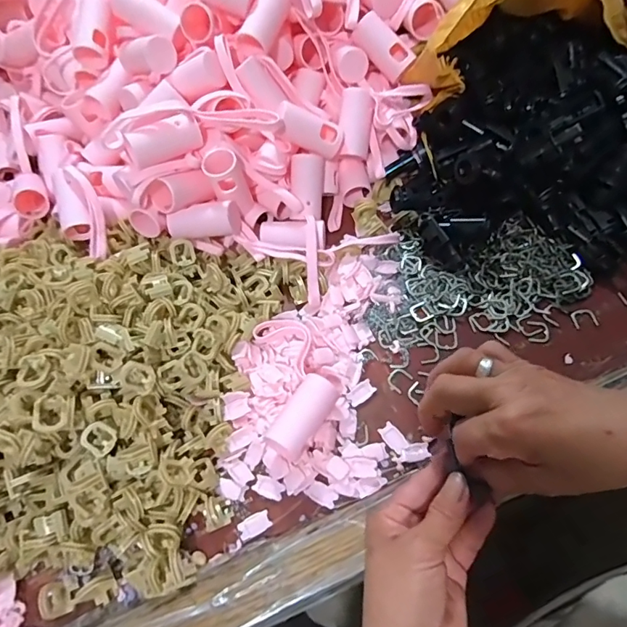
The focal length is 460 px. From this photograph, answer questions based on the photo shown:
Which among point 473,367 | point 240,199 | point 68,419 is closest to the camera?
point 473,367

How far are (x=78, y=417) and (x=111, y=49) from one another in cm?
35.3

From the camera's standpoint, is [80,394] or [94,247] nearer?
[80,394]

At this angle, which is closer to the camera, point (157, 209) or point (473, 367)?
point (473, 367)

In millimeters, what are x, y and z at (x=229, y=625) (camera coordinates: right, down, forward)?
(-55, 206, 301)

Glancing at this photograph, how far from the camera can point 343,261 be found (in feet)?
1.421

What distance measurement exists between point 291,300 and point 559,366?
239mm

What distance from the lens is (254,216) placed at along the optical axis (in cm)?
45.2

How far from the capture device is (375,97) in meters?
0.434

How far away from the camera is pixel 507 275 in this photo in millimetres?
414

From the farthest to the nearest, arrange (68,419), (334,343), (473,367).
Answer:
1. (334,343)
2. (68,419)
3. (473,367)

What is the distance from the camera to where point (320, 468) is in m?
0.349

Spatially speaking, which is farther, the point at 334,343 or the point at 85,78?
the point at 85,78

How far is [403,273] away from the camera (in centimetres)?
43.0

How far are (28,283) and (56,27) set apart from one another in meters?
0.291

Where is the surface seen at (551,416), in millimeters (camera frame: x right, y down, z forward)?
(122, 53, 233)

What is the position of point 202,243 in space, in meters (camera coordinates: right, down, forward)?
(-0.105, -0.066, 0.432)

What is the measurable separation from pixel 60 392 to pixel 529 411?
1.038 feet

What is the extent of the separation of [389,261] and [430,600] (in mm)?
277

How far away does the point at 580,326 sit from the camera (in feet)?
1.286

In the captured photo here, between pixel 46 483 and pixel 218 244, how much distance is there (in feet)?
0.790

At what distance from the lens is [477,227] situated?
0.397m

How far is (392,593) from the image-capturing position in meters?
0.243
